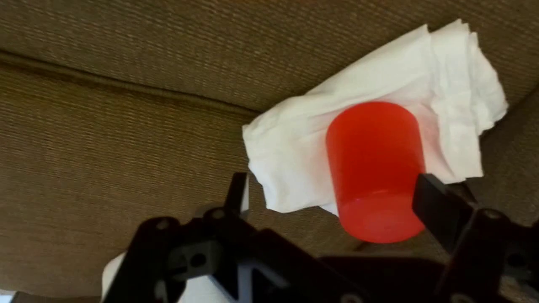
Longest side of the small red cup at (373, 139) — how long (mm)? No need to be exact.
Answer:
103 mm
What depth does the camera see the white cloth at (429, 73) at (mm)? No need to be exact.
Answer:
219 mm
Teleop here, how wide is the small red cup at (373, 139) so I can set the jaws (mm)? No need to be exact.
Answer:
62 mm
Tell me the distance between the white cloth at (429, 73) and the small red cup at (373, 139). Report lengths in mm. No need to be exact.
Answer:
63 mm
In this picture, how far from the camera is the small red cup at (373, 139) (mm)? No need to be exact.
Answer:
215 mm
